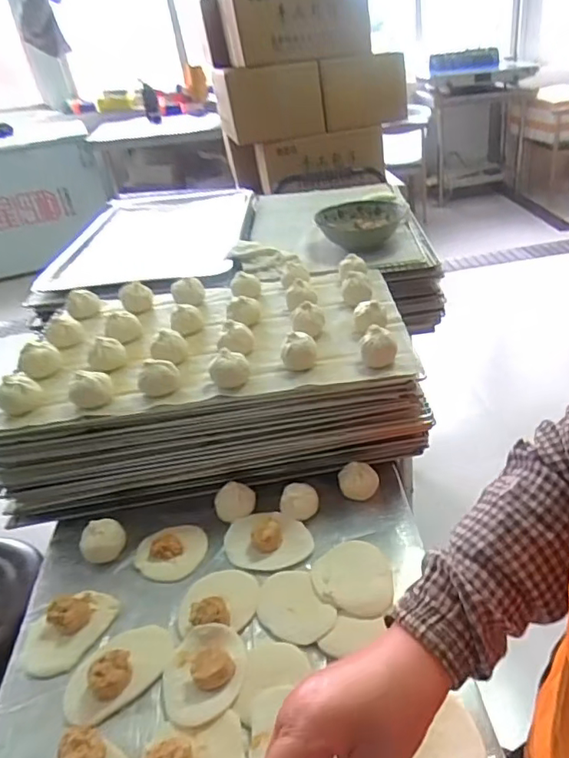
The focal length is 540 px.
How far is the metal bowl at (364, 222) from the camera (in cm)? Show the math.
Edges: (316, 225), (404, 212)
Real size ≈ 19.9 cm
Size in the image = √((404 - 316)² + (225 - 212)²) = 89 px
Depth = focal length · real size / size in the image = 540 · 19.9 / 89 = 120.7 cm
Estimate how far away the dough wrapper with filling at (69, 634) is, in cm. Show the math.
Edges: (104, 593), (28, 676)
Real size ≈ 12.6 cm
Size in the image = √((104 - 28)² + (676 - 593)²) = 113 px
Depth = focal length · real size / size in the image = 540 · 12.6 / 113 = 60.2 cm
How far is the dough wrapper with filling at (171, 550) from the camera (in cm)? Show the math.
Edges: (135, 552), (206, 552)
Real size ≈ 9.2 cm
Size in the image = 206 - 135 = 71 px
Depth = focal length · real size / size in the image = 540 · 9.2 / 71 = 70.0 cm
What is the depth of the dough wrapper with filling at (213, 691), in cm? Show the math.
Edges: (203, 625), (203, 725)
Real size ≈ 10.3 cm
Size in the image = 725 - 625 = 100 px
Depth = focal length · real size / size in the image = 540 · 10.3 / 100 = 55.6 cm
